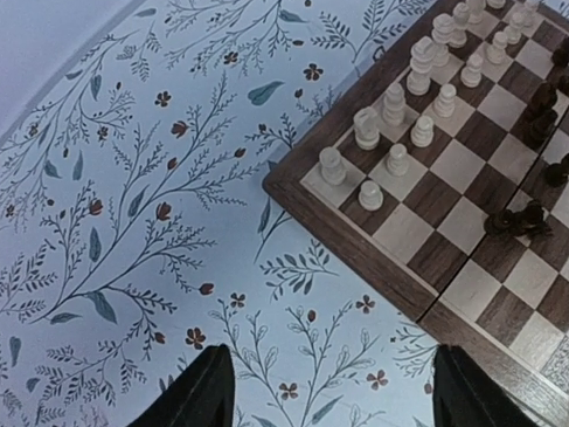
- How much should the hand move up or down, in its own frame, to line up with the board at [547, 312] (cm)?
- down 9.8 cm
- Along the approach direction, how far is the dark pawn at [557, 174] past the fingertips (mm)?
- 155 mm
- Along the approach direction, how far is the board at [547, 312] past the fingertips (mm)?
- 99 mm
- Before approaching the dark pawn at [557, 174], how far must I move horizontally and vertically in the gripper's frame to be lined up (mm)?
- right 154 mm; down 25 mm
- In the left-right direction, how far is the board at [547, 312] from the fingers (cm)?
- right 14.1 cm
